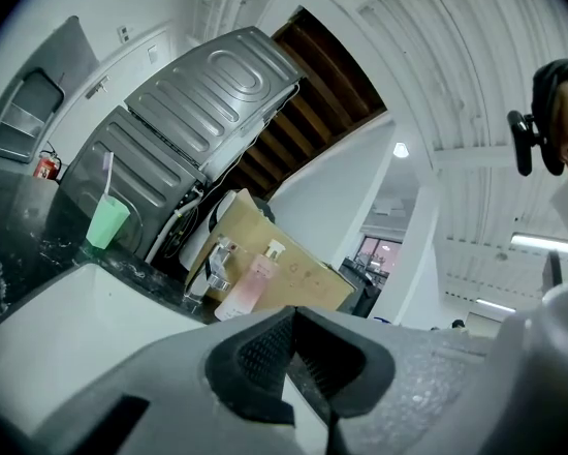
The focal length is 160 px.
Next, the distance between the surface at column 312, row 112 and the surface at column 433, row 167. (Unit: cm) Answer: 149cm
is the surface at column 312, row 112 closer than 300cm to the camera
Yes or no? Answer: yes
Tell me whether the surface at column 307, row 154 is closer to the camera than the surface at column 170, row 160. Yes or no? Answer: no
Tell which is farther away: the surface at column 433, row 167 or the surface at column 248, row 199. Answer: the surface at column 433, row 167
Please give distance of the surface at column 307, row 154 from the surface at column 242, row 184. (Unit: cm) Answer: 109cm
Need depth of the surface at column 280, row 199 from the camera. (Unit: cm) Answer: 229cm
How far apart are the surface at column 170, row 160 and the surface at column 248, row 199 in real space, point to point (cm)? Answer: 46cm
